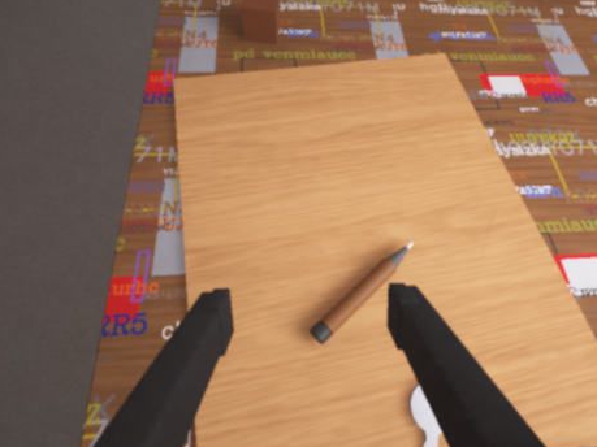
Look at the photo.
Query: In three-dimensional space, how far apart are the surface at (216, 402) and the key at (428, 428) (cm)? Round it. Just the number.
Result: 12
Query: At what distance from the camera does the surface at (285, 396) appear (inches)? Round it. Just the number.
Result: 7
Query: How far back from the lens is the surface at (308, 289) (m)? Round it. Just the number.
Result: 0.20
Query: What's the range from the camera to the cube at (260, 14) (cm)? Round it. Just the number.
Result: 27
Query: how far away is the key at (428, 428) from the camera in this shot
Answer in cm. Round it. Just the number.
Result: 17
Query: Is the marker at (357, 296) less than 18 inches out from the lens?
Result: yes
